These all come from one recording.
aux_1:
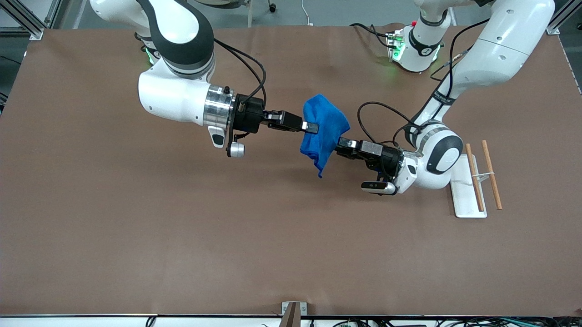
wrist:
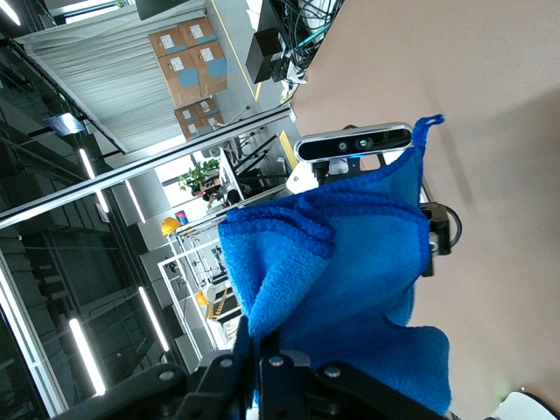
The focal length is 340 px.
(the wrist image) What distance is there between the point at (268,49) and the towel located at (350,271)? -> Looks like 1.083 m.
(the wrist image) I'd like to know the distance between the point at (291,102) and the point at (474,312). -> roughly 0.966 m
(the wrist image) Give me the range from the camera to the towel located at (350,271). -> Depth: 0.152 m.
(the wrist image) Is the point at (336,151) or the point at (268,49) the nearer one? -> That would be the point at (336,151).
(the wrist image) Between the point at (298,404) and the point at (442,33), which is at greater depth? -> The point at (442,33) is deeper.
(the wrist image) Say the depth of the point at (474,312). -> Around 0.775 m.
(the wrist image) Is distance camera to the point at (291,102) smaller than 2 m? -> Yes
